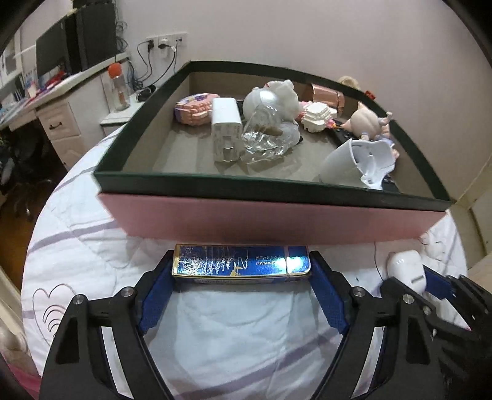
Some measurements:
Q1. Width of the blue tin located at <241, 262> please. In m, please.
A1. Best guess: 0.020 metres.

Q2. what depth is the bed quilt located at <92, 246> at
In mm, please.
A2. Somewhere near 104 millimetres.

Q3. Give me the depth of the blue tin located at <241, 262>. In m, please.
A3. The blue tin located at <241, 262> sits about 0.099 metres away.

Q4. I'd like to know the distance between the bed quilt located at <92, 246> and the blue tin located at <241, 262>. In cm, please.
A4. It comes to 10.9 centimetres.

